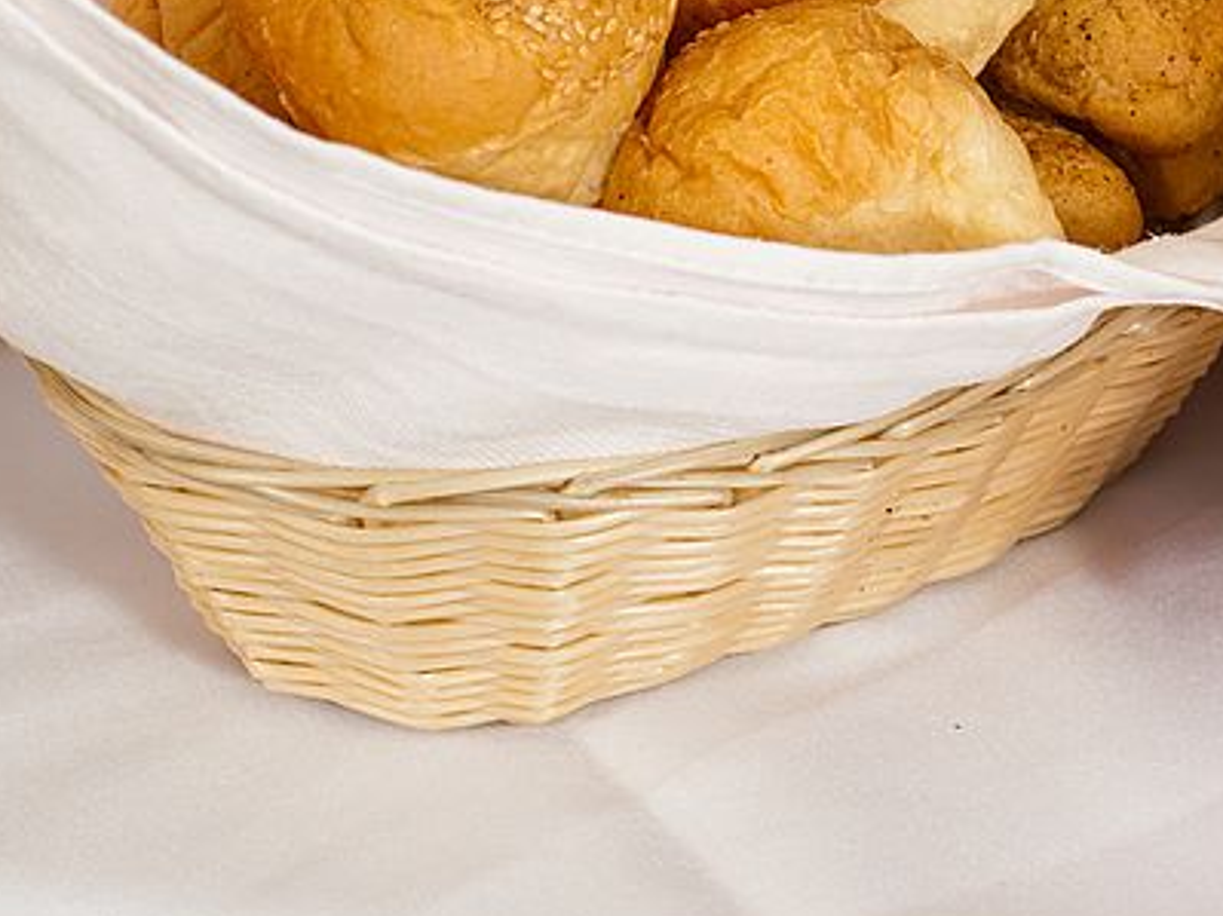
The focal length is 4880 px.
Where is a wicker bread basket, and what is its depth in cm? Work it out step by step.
Pixel: (626, 537)
Opposite edges: (194, 601), (1196, 381)
Span in the image = sqrt((1196 - 194)**2 + (601 - 381)**2) = 1026 px
Actual span ~ 16.0 cm
Distance = focal length * actual span / span in the image = 4880 * 16.0 / 1026 = 76.1 cm
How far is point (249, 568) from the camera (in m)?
0.76
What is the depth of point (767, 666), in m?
0.79
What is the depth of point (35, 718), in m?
0.78
